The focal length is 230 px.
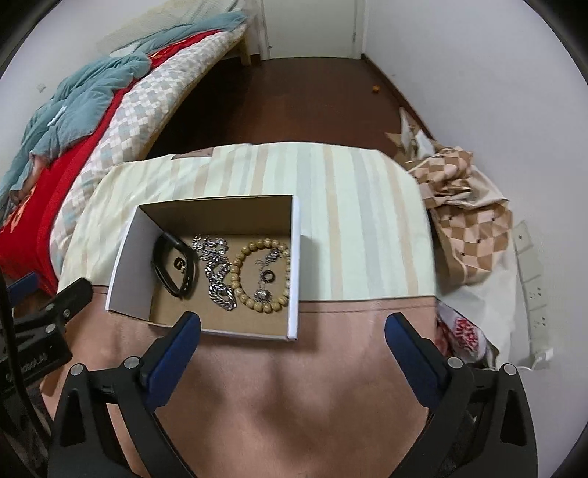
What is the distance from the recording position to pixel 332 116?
106.6cm

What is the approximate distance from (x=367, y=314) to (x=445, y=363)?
0.15 meters

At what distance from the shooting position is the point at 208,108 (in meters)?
1.18

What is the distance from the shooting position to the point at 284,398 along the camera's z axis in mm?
185

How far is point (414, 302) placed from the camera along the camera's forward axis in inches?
8.48

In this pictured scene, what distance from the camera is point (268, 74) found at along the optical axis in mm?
1374

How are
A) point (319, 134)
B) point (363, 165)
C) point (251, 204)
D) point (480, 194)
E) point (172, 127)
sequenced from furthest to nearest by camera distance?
point (172, 127), point (319, 134), point (480, 194), point (363, 165), point (251, 204)

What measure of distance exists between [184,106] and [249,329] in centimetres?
164.2

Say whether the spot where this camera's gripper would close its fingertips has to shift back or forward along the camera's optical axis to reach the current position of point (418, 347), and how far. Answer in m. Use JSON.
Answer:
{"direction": "back", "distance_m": 0.053}

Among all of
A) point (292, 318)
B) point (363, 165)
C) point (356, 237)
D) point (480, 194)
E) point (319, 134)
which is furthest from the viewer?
point (319, 134)

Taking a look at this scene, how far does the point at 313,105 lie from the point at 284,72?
2.083 ft

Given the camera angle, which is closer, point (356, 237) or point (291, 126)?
point (356, 237)

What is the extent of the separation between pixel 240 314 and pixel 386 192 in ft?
0.74

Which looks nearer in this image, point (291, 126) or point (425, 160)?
point (425, 160)

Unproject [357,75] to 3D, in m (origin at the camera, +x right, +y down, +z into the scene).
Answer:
(0.505, -1.351, 1.324)

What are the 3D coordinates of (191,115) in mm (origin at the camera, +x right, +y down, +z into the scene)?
(-646, -859, 1160)

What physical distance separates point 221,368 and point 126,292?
0.412ft

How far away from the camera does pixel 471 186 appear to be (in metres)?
0.48

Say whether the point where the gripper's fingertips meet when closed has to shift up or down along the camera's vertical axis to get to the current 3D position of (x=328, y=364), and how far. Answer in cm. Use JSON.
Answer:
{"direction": "down", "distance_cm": 7.4}

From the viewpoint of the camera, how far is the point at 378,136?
3.247 feet

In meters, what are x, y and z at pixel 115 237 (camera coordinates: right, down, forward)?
(-0.267, -0.018, 0.266)

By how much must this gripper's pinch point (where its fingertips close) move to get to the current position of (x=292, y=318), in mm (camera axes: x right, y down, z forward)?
(-1, 10, 20)

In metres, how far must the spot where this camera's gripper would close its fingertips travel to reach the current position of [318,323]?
0.10

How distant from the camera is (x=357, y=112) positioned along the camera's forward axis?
1.08m

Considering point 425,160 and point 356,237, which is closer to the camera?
point 356,237

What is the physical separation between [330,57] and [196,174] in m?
2.13

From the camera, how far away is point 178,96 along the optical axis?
54.5 cm
